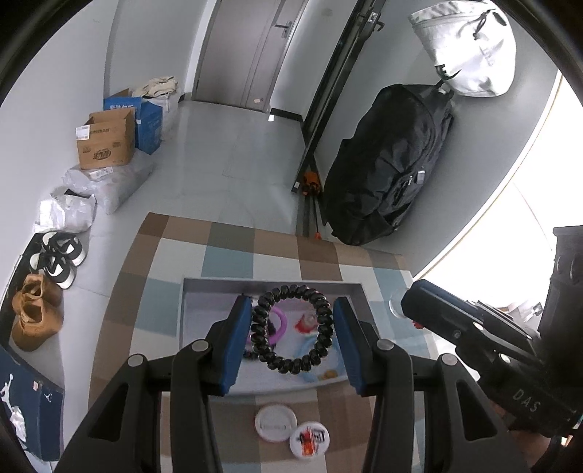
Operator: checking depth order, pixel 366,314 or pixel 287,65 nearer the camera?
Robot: pixel 366,314
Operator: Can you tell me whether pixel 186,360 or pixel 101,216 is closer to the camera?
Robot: pixel 186,360
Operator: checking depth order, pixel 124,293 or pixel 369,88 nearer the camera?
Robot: pixel 124,293
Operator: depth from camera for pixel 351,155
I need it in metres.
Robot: about 0.523 metres
